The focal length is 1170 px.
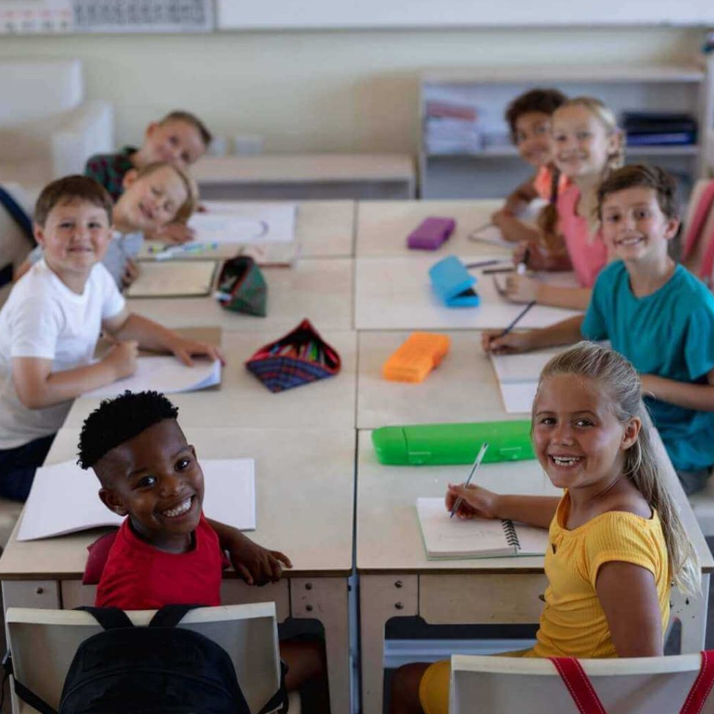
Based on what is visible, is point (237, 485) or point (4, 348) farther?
point (4, 348)

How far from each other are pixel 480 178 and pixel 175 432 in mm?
4127

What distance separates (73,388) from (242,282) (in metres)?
0.65

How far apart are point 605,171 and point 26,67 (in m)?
3.10

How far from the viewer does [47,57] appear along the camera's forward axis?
17.6ft

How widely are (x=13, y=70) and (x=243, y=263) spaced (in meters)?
2.69

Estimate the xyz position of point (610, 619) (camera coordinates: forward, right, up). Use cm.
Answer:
(160, 34, -36)

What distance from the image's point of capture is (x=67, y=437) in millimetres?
2297

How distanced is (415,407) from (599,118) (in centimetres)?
120

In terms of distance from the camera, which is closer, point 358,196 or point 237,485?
point 237,485

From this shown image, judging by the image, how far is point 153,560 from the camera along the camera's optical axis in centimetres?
177

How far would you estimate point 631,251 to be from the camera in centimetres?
242

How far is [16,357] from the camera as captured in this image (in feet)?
7.94

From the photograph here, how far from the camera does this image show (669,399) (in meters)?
2.36

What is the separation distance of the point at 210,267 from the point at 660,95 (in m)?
3.08

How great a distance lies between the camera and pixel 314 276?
3.22 meters

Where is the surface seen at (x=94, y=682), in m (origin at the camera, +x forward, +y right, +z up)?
(1.48, -0.33, -0.41)

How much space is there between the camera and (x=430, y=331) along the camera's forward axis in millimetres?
2814

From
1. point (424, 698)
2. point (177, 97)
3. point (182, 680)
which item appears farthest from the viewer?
point (177, 97)

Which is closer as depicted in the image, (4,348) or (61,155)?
(4,348)

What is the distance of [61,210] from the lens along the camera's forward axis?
99.5 inches

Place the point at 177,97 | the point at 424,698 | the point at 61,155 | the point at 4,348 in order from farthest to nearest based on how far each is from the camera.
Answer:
the point at 177,97 → the point at 61,155 → the point at 4,348 → the point at 424,698

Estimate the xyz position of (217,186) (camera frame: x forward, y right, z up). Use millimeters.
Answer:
(5175, -616, 752)
